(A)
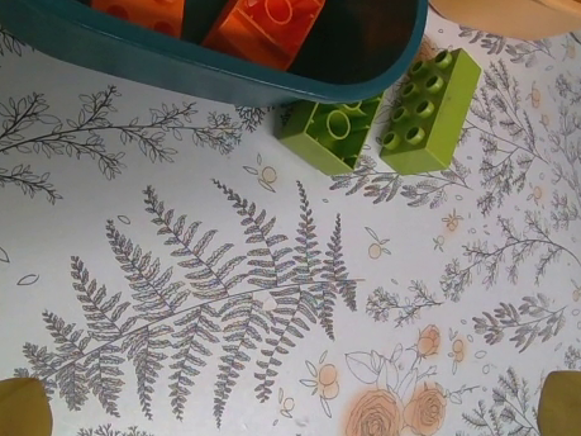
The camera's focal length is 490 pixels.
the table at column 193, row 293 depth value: 20.1 centimeters
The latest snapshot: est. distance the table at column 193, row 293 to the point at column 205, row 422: 5.4 centimeters
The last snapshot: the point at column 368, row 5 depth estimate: 20.7 centimeters
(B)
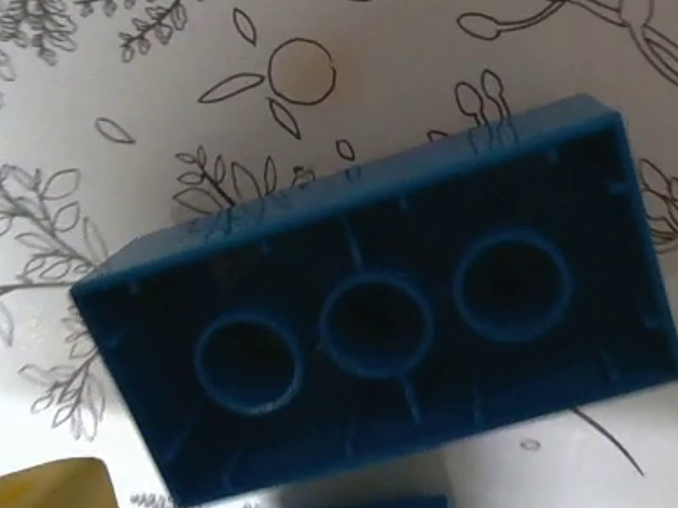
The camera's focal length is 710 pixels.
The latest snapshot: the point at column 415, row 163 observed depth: 8.2 centimeters
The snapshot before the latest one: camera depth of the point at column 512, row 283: 32.5 centimeters
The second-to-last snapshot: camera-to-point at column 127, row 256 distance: 18.7 centimeters
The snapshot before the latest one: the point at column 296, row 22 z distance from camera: 20.5 centimeters
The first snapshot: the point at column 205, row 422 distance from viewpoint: 20.2 centimeters
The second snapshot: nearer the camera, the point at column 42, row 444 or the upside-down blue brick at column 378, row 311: the upside-down blue brick at column 378, row 311
